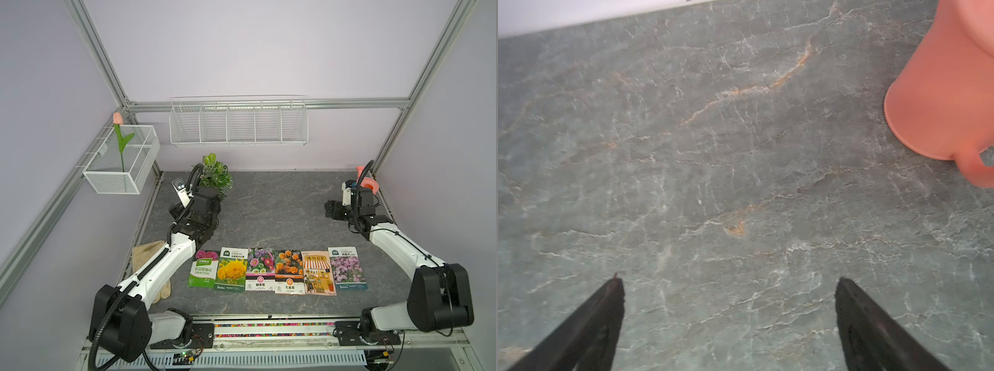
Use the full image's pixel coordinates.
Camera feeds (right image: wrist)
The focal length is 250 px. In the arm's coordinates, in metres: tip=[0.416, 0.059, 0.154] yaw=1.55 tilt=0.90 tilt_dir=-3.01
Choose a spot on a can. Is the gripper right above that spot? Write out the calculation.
Can: at (968, 74)
Spot straight below the gripper: (757, 284)
Offset right in the image: about 0.151 m
Offset up in the image: about 0.120 m
Image right, in the arm's axes = (cos(yaw), sin(yaw)) = (cos(1.55), sin(1.55)) = (0.021, 1.000)
Image up, in the arm's axes = (-sin(yaw), cos(yaw)) = (-1.000, 0.021)
Move = offset right * image right + offset up * image up = 0.151 * (0.021, 1.000) + 0.120 * (-1.000, 0.021) = (-0.117, 0.154) m
Target = tip + move = (0.416, 0.059) + (-0.117, 0.154) = (0.299, 0.213) m
Length of the move = sqrt((-0.117)^2 + 0.154^2) = 0.193 m
Lined up (within 0.02 m)? 0.193 >= 0.02, so no
